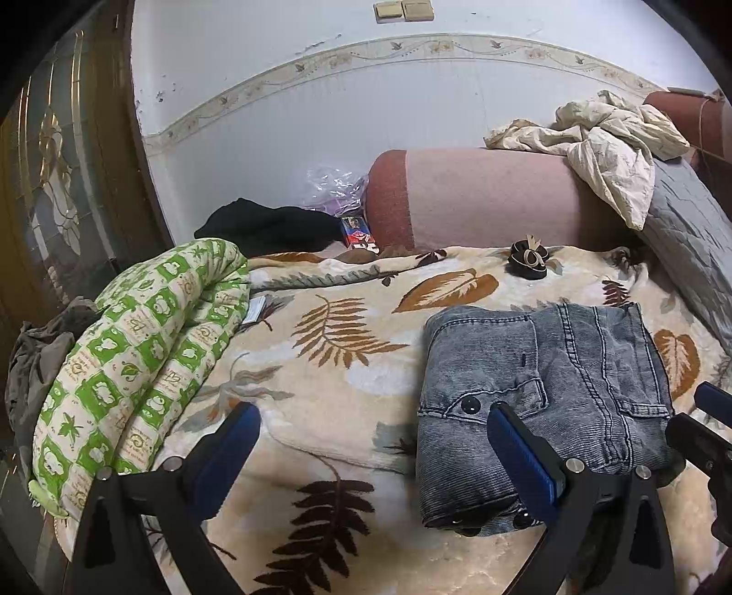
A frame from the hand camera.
**Question:** Could you estimate how far the surface at (x=346, y=428) is from the camera? (Unit: centimeters)
**Answer:** Approx. 24.7 cm

**Question:** Could you estimate how far the surface at (x=438, y=543) is from the camera? (Unit: centimeters)
**Answer:** Approx. 14.5 cm

**Question:** Could you estimate how far the surface at (x=553, y=360) is from the camera? (Unit: centimeters)
**Answer:** Approx. 19.7 cm

**Question:** Could you estimate how far the surface at (x=165, y=272) is from the camera? (Unit: centimeters)
**Answer:** Approx. 29.0 cm

**Question:** Could you estimate how far the surface at (x=473, y=535) is from the camera? (Unit: centimeters)
**Answer:** Approx. 12.4 cm

**Question:** Could you estimate how far the surface at (x=228, y=431) is from the camera? (Unit: centimeters)
**Answer:** Approx. 8.1 cm

**Question:** Please compute the straight-line distance between the surface at (x=481, y=385) and the surface at (x=553, y=360). (Unit: centimeters)
**Answer:** Approx. 7.0 cm

